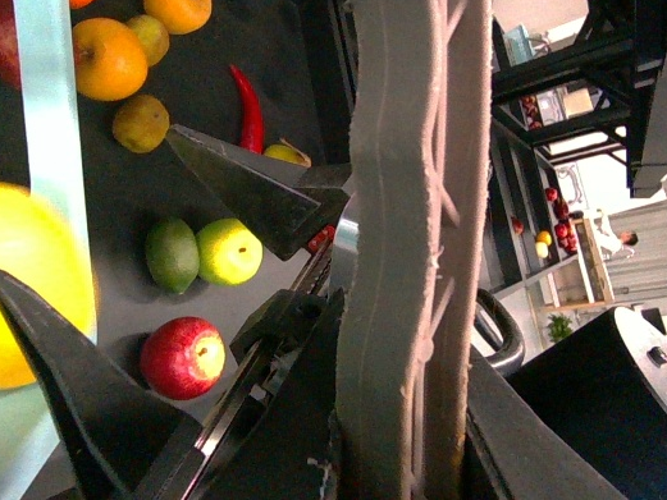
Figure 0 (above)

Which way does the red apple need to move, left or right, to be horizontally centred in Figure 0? Right.
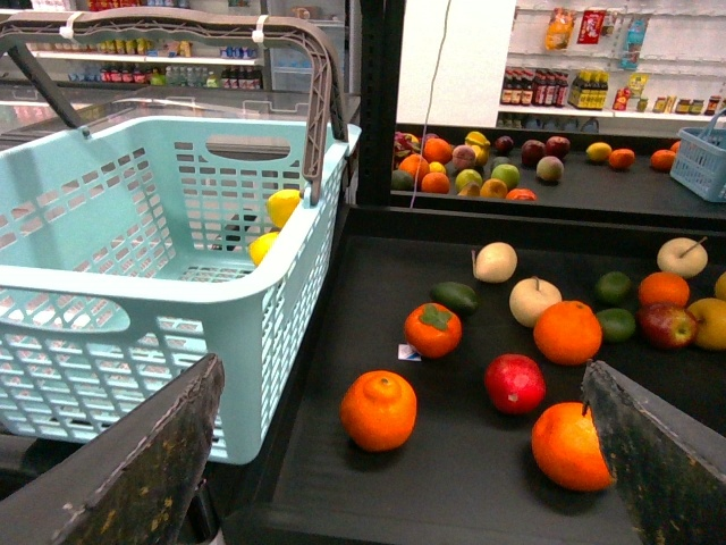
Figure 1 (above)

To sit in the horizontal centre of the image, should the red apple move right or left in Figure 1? Left.
